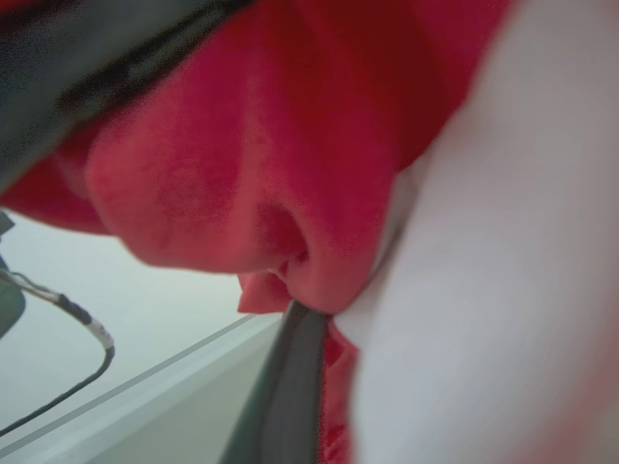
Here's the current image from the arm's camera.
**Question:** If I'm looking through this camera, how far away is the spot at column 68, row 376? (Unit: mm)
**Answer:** About 571 millimetres from the camera.

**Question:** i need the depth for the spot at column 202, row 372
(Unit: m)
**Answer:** The depth is 0.805 metres.

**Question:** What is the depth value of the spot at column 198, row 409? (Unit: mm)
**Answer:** About 750 millimetres.

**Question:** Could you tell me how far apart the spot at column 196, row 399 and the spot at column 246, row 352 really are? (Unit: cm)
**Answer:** Looks like 15.5 centimetres.

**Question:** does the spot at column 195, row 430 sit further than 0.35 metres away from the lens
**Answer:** yes

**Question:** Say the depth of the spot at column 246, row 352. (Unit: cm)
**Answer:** Somewhere near 85.4 centimetres.

